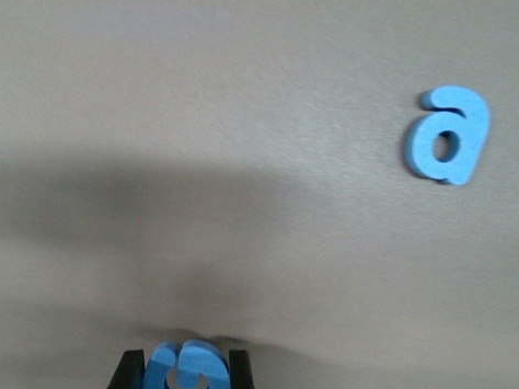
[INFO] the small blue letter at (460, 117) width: 2.5 centimeters
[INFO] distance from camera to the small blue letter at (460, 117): 14.8 centimeters
